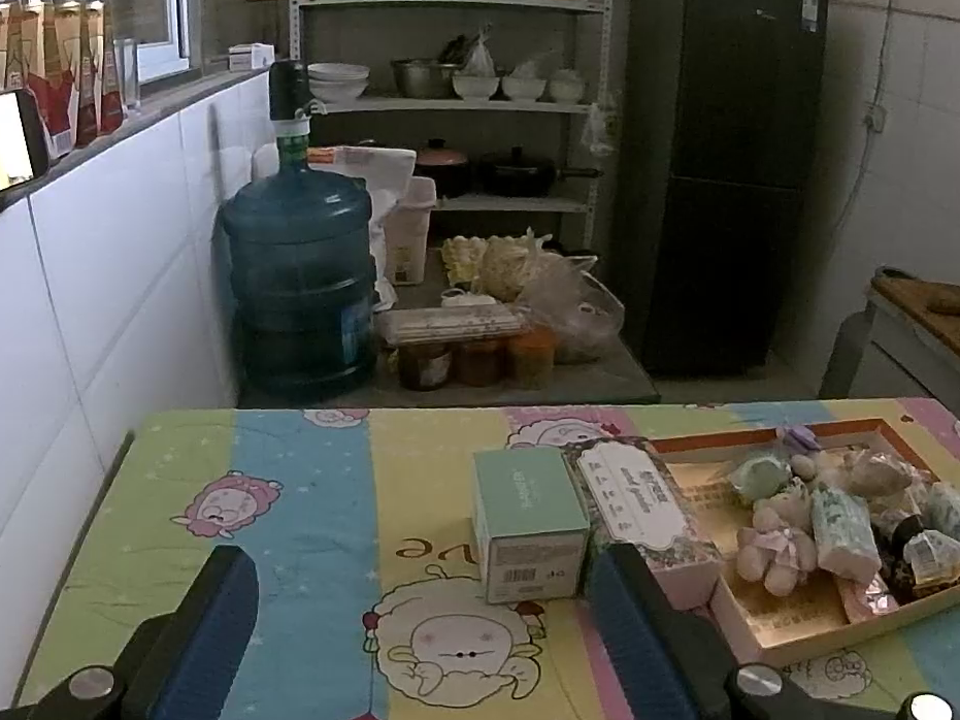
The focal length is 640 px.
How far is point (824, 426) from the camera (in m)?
0.533
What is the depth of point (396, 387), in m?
1.179
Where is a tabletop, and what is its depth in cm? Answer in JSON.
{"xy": [310, 700], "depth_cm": 34.7}
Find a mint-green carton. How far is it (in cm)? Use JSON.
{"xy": [526, 519], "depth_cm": 39.1}
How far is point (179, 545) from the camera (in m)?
0.454
